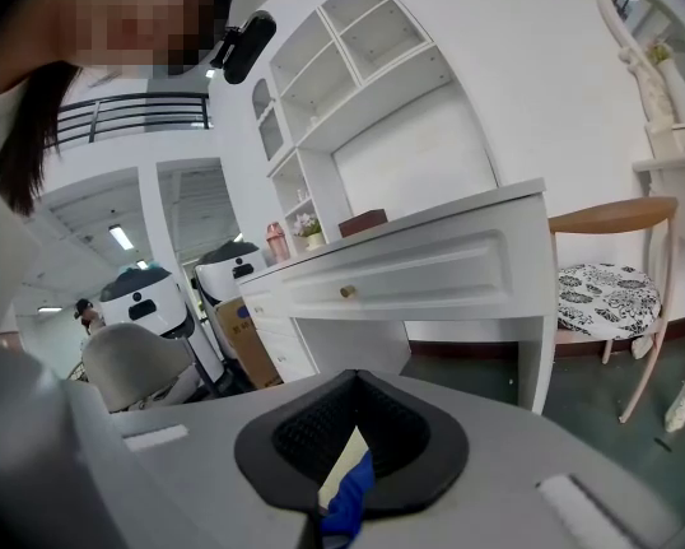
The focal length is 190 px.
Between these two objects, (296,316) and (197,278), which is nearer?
(296,316)

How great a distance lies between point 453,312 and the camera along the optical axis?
242mm

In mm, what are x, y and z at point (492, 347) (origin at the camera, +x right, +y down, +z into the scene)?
(696, 347, 719)

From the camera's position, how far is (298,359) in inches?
25.64

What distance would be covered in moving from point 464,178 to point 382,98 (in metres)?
0.454

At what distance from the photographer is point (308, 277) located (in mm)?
439

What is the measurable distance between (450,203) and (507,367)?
914mm

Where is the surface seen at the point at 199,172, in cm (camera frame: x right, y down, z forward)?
(-200.7, -138.9, 216.7)

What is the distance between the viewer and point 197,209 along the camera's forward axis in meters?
3.119

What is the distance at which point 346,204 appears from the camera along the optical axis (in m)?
0.991

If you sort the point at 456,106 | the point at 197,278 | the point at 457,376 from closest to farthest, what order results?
the point at 456,106 < the point at 457,376 < the point at 197,278

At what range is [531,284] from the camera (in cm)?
16.4

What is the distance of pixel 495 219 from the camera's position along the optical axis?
17.2 centimetres

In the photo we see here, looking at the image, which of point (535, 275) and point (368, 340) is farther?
point (368, 340)

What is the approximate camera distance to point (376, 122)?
751 millimetres

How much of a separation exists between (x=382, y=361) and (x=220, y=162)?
2639 millimetres

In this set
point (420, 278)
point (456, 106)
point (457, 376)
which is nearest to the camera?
point (420, 278)

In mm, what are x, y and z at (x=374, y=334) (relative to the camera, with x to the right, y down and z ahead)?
(144, 271, 837)

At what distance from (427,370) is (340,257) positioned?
0.866 meters

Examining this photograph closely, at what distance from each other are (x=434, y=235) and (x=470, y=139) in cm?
66.0

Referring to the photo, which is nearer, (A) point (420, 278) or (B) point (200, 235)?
(A) point (420, 278)

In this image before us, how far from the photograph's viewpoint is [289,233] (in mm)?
1020

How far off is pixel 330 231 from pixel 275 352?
597mm
